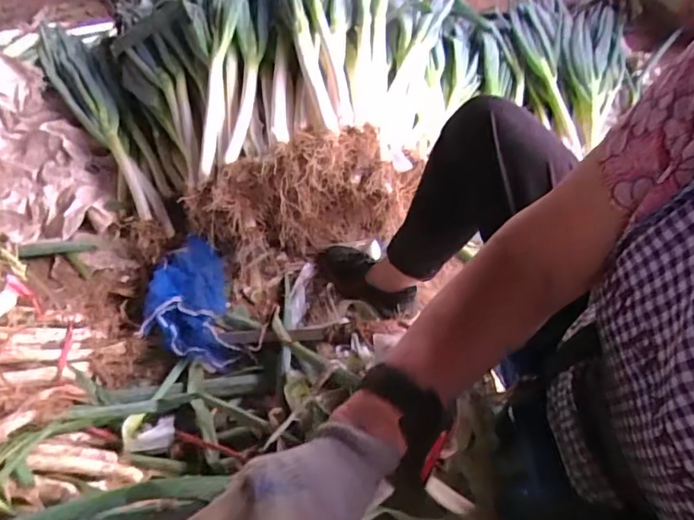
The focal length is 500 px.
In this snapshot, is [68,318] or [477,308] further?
[68,318]

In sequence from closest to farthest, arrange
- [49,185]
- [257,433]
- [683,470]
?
1. [683,470]
2. [257,433]
3. [49,185]

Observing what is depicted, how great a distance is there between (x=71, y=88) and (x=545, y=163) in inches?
51.65

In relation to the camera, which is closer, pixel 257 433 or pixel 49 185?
pixel 257 433

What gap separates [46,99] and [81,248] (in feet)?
1.78

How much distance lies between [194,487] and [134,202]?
713mm

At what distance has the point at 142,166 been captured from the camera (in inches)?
46.30

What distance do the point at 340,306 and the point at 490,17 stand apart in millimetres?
1042

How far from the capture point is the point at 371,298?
892 millimetres

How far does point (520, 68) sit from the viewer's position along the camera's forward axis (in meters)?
1.29

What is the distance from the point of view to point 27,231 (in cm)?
111.3

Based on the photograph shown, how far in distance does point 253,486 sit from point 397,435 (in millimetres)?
97

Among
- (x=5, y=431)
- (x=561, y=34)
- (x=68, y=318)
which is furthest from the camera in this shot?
(x=561, y=34)

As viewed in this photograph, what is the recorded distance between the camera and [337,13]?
114.1 centimetres

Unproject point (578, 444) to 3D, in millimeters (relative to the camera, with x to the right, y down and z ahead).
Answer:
(182, 145, 395)

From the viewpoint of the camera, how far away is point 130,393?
2.708 feet

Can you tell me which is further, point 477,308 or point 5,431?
point 5,431

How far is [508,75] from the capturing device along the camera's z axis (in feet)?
4.23

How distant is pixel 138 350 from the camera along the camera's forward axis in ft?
2.87

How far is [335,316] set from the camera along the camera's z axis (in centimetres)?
89.6

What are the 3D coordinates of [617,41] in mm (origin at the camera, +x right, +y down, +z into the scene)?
(744, -602, 1385)

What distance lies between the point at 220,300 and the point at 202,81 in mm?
544

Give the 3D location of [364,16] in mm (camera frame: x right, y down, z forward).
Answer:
(40, -569, 1175)
